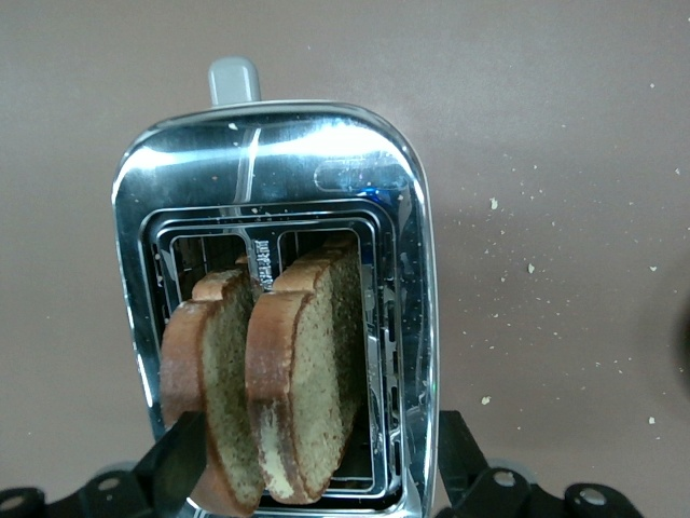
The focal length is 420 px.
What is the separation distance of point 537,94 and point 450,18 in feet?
0.295

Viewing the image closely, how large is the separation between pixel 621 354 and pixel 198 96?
43.4 centimetres

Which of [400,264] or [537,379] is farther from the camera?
[537,379]

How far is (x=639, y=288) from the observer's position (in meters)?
0.355

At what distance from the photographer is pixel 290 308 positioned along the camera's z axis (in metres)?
0.167

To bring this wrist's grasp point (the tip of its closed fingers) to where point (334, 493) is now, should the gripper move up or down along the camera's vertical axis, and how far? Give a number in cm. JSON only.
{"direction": "down", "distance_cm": 6.0}

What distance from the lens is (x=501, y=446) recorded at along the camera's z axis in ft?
1.328

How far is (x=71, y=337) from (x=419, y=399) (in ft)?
1.276

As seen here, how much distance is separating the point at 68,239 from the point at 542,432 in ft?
1.611

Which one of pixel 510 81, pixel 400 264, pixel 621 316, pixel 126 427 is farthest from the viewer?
pixel 126 427

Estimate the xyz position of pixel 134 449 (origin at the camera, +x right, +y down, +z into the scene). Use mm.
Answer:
(-234, 203, 452)

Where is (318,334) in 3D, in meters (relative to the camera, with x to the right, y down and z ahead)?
(-0.013, 0.031, 0.184)

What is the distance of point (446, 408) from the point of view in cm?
40.1

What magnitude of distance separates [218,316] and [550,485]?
396 mm

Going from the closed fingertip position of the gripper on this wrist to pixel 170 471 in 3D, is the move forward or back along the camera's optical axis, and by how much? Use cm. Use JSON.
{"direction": "back", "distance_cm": 4.1}

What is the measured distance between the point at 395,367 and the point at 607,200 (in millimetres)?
258

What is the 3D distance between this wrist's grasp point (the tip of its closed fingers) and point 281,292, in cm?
5.4

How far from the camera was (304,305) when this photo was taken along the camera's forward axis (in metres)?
0.173

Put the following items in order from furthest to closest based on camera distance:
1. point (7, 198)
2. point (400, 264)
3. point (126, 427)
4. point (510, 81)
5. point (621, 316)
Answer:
point (126, 427), point (7, 198), point (621, 316), point (510, 81), point (400, 264)

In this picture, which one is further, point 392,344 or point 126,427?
point 126,427

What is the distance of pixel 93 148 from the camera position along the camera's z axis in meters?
0.373

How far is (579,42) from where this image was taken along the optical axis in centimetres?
31.4

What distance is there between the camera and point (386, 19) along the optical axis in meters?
0.324

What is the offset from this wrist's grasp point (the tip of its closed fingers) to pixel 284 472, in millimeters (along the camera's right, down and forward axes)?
(-15, 21, 1)

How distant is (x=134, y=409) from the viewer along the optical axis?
43.9cm

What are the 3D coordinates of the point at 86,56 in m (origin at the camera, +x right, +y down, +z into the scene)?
(-0.224, -0.177, 0.354)

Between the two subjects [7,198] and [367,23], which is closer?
[367,23]
